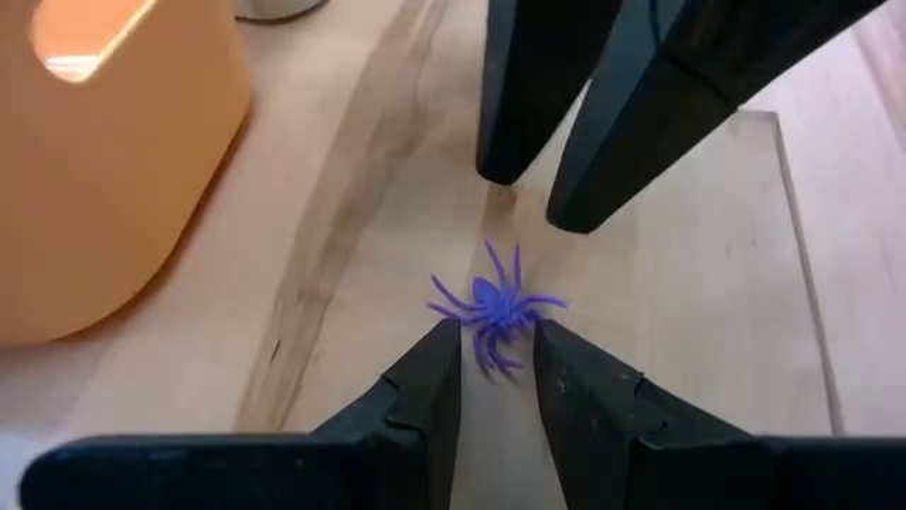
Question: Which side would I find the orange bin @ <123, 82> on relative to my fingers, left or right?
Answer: left

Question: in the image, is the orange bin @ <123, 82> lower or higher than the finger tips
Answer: higher

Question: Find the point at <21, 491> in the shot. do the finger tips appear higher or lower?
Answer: higher

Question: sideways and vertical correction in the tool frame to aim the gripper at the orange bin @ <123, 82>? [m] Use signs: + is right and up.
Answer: (-0.084, 0.058)

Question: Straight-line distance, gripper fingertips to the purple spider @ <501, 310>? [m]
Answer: 0.009

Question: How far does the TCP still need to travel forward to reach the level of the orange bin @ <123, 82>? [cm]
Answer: 1.1

